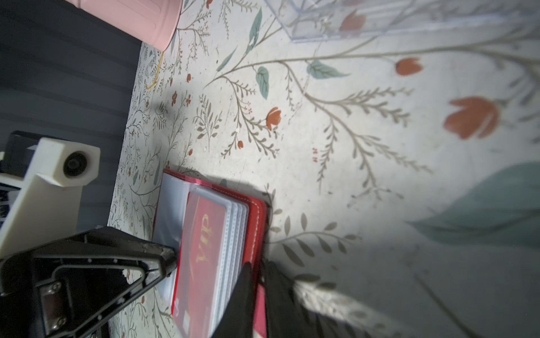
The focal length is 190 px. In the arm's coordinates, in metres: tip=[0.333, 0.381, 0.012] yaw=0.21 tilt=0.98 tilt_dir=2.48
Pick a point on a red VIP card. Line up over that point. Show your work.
Red VIP card: at (205, 213)
Where the gripper would land: (262, 274)
Error right in the image ≈ -0.030 m
Error up in the image ≈ 0.027 m
Image right, in the arm's axes = (cos(yaw), sin(yaw)) = (cos(0.21), sin(0.21)) = (0.978, 0.208)
Image up, in the arm's axes = (-sin(yaw), cos(yaw)) = (-0.208, 0.978)
Move = error right × image right + error up × image up = -0.030 × (0.978, 0.208) + 0.027 × (-0.208, 0.978) = (-0.035, 0.020) m
New position = tip + move = (0.333, 0.381) + (-0.035, 0.020) = (0.298, 0.401) m
Distance to move = √((-0.035)² + 0.020²) = 0.040 m
Already lined up (within 0.02 m)? 0.040 ≥ 0.02, so no
